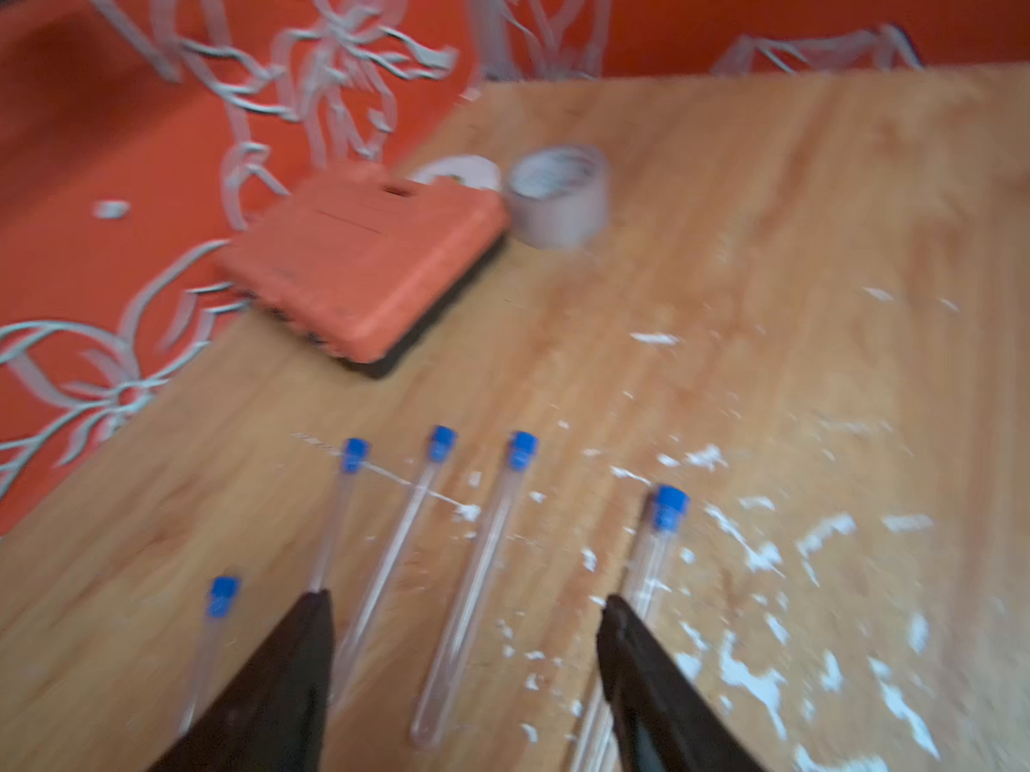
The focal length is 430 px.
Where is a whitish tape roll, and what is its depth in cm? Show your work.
Location: (557, 191)
Edge pixels: (505, 199), (608, 194)
Apparent span = √((608 − 505)² + (199 − 194)²) = 103 px
Physical span ≈ 9.1 cm
Depth = focal length × physical span / apparent span = 430 × 9.1 / 103 = 38.0 cm
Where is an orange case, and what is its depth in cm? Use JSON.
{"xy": [359, 250], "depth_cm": 38.8}
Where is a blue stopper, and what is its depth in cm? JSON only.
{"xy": [522, 441], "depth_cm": 28.3}
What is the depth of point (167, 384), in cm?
45.0
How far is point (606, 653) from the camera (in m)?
0.078
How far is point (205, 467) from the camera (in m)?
0.363
